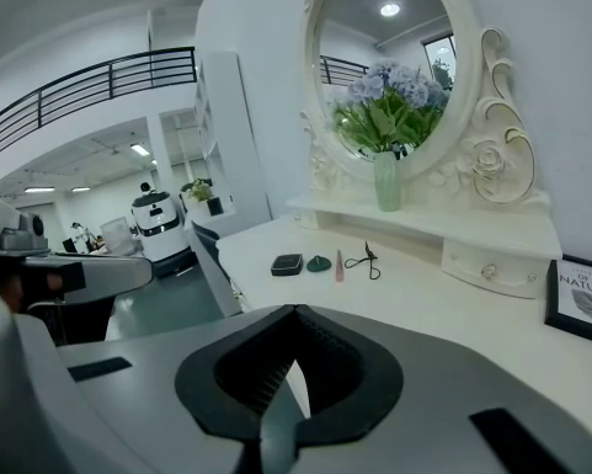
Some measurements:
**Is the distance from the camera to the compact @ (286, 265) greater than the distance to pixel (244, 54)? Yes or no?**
no

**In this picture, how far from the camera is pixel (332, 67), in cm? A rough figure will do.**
The camera is 46 centimeters from pixel (332, 67).

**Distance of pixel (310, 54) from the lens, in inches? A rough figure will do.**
Roughly 18 inches.

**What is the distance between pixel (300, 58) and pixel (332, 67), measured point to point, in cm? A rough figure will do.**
My estimate is 13 centimeters.

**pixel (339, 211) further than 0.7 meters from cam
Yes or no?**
no

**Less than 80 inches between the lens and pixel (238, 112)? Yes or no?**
yes

